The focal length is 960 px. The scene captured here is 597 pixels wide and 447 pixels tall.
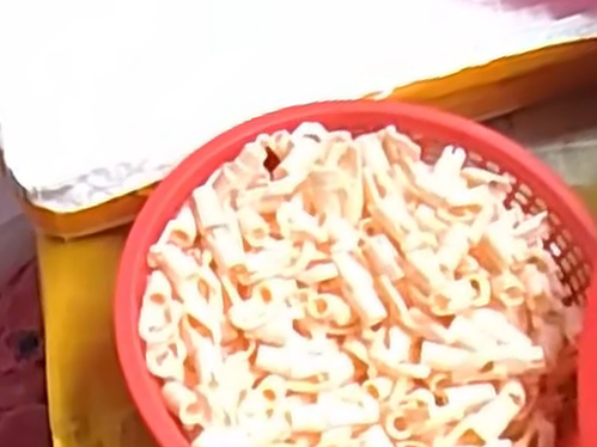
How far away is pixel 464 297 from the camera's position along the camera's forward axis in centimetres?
28.1

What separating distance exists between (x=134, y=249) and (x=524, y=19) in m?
0.166

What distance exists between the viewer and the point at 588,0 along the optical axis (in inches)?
13.56

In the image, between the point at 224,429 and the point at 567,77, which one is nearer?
the point at 224,429

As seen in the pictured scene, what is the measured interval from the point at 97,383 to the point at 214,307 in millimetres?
51

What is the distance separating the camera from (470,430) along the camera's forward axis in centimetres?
26.0

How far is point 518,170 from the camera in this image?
0.300 metres

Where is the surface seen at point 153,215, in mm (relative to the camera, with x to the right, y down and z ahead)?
(-43, -2, 279)

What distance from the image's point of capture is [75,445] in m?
0.287

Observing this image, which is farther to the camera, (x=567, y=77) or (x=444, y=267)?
(x=567, y=77)

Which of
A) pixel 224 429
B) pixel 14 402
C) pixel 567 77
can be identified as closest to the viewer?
pixel 224 429

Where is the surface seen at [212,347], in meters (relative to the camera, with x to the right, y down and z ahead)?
(-0.024, 0.035, 0.265)

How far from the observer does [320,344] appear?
28.0cm

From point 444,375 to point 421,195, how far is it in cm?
5.3

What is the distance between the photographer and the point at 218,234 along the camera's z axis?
0.908 feet

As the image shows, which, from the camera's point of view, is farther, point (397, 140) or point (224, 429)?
point (397, 140)

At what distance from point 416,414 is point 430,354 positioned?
0.056ft

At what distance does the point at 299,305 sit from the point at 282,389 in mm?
24

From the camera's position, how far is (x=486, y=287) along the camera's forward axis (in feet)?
0.928

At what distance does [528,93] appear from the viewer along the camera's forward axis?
34.2cm

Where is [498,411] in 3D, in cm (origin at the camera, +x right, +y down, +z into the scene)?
(5.3, 5.1, 26.3)

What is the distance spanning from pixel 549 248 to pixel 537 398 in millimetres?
46

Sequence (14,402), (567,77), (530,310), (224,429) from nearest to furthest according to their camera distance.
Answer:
(224,429) → (530,310) → (567,77) → (14,402)
